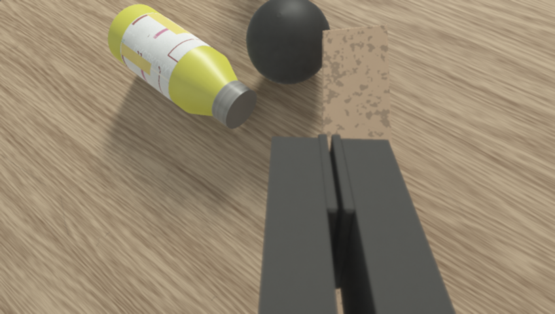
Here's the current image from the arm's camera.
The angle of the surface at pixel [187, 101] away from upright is 28°.
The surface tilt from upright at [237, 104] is 0°.
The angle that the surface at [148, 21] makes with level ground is 25°.
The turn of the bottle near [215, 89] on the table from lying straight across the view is 39°.
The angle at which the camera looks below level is 70°.
